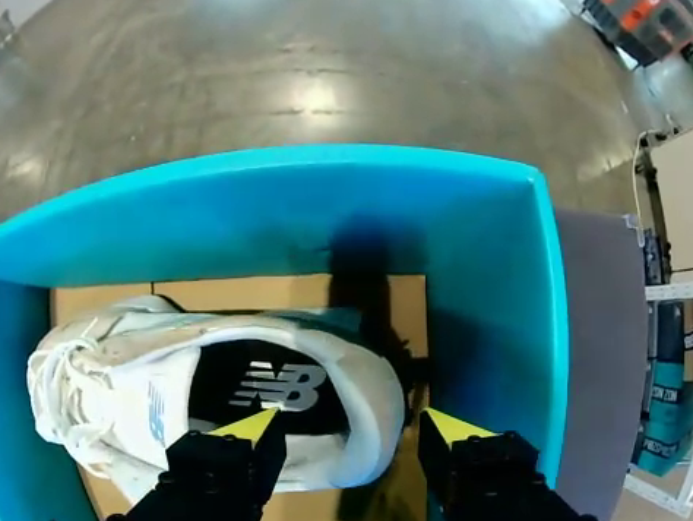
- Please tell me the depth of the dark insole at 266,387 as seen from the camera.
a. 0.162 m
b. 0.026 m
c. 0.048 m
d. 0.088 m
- a.
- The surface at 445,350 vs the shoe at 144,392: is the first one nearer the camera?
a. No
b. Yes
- a.
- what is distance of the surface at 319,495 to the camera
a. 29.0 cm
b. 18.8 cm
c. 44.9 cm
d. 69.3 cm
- b.
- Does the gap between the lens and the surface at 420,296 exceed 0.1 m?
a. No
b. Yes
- b.
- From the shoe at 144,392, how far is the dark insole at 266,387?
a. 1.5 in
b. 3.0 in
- b.
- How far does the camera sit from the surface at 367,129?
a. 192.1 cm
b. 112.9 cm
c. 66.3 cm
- b.
